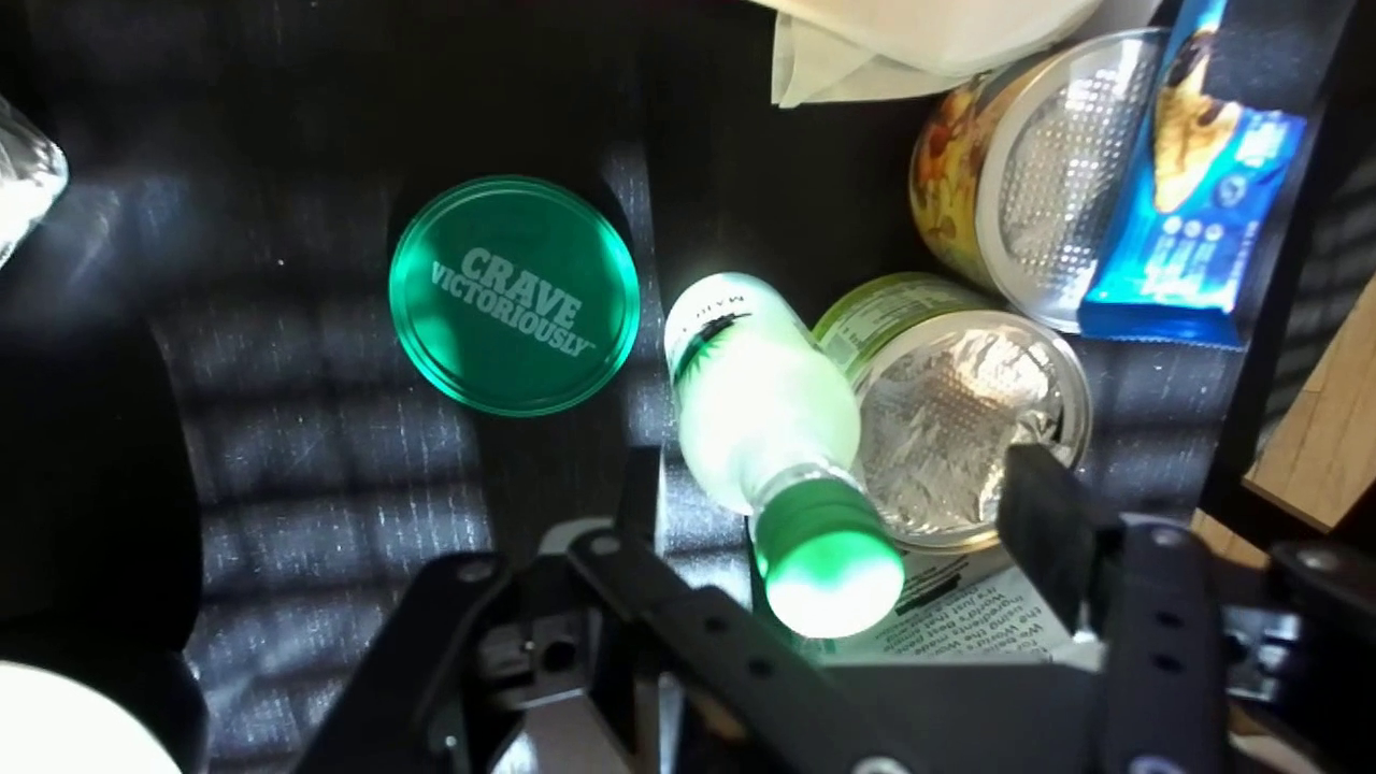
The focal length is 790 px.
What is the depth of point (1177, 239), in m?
0.219
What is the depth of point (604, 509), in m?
0.325
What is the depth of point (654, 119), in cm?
26.8
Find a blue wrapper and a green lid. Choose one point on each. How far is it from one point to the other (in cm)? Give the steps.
Blue wrapper: pixel (1216, 148), depth ≈ 20.9 cm
Green lid: pixel (513, 288), depth ≈ 27.8 cm
Difference in the image plane ≈ 20.4 cm
Depth difference = 27.8 - 20.9 = 6.9 cm
Total distance = sqrt(difference in the image plane^2 + depth difference^2) = sqrt(20.4^2 + 6.9^2) = 21.5 cm
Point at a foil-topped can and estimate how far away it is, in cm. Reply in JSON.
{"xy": [30, 154], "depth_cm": 23.8}
